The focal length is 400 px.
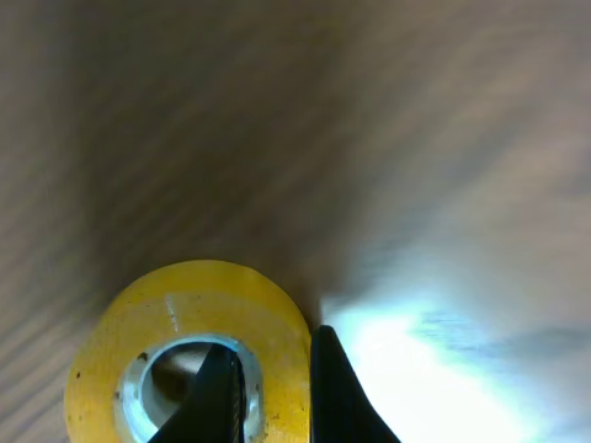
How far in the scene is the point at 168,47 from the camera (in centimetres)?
8.4

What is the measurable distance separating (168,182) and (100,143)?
17 mm

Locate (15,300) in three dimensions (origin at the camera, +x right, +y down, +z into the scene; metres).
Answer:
(-0.071, 0.020, 0.097)

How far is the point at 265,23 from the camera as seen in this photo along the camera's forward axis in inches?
3.29

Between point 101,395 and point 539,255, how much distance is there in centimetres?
10.8

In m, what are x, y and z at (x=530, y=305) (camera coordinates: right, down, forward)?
(0.058, 0.021, 0.102)

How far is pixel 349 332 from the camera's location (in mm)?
102

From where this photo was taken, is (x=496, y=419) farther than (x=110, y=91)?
Yes

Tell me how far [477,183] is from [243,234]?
55 mm

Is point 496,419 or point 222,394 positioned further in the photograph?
point 496,419

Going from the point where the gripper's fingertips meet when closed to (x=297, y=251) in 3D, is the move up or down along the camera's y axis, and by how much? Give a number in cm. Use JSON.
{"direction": "up", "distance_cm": 2.7}

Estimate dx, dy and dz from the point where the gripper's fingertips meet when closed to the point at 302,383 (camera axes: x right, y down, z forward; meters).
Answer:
(0.006, 0.001, -0.007)

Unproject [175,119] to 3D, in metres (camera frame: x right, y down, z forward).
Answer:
(-0.027, -0.023, 0.088)

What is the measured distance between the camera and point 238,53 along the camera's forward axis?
0.09 m

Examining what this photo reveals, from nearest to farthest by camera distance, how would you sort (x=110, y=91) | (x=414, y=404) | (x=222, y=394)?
1. (x=222, y=394)
2. (x=110, y=91)
3. (x=414, y=404)

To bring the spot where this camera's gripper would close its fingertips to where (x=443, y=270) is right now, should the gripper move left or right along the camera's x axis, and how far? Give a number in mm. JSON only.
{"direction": "right", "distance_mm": 40}

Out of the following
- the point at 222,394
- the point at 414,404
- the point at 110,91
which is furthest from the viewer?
the point at 414,404

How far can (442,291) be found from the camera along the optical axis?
10.0 centimetres

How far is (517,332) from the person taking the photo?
10.3 centimetres

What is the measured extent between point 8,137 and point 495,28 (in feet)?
0.36

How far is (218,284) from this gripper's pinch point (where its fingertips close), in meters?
0.03

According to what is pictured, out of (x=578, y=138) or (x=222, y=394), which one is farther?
(x=578, y=138)

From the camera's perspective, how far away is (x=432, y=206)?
9.5cm

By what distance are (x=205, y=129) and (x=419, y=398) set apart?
0.289 ft

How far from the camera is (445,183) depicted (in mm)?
93

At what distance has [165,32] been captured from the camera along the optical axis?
0.273 ft

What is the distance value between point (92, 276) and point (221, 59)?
0.06 meters
